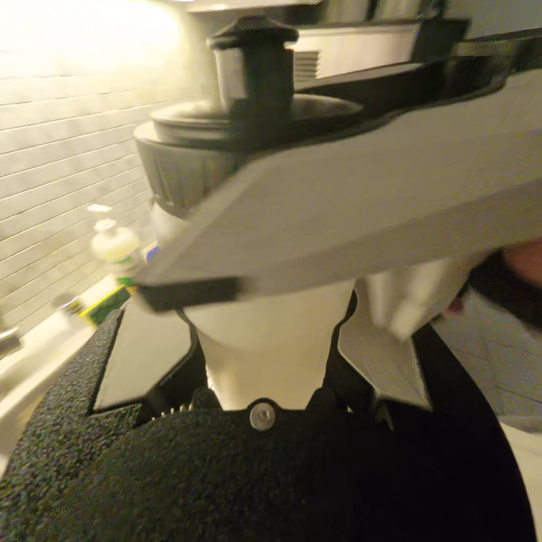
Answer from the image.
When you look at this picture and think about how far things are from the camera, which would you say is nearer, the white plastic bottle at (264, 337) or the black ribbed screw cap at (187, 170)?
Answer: black ribbed screw cap
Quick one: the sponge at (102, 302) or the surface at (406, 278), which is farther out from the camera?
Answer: sponge at (102, 302)
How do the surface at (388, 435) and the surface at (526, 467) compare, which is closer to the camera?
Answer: surface at (388, 435)
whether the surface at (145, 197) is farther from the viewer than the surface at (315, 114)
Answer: yes
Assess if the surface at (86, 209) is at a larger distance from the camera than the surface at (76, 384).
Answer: yes
